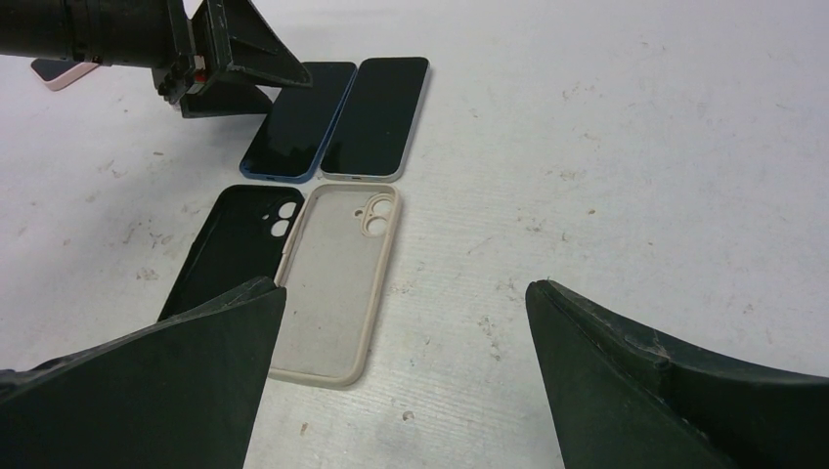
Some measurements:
How far forward, along the gripper's axis, is the beige case at pixel column 337, row 248 from the tips of the jaws?
=> 11 cm
Left or right of the gripper: the black case at pixel column 234, row 254?
=> Left
which way to nudge the arm for the blue-edged phone at pixel column 285, row 150, left or right
=> Left
Is the beige case at pixel column 337, row 248 left or right of the gripper, and by how much?
=> Left: 5 cm
